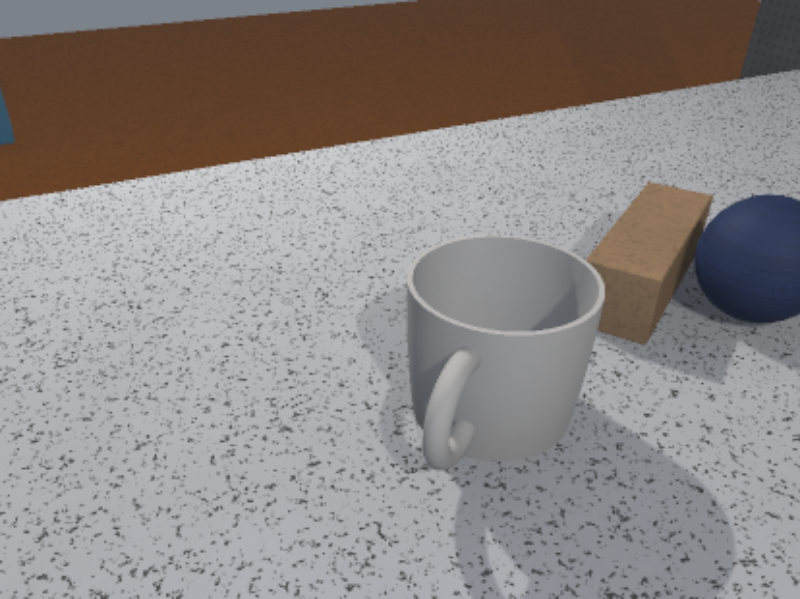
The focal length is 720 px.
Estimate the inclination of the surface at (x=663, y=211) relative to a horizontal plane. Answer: 0 degrees
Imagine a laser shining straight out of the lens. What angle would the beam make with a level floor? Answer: 32 degrees
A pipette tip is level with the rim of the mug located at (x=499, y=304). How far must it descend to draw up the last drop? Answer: 5.9cm
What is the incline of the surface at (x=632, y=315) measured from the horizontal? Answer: 90 degrees
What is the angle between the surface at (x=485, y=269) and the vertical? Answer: 1 degree
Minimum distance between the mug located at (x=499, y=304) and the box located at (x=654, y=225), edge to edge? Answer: 4.6cm
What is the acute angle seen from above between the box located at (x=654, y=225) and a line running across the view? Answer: 59 degrees
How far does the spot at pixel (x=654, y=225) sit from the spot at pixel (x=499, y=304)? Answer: 11.8cm
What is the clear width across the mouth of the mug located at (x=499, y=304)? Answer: 7.5cm
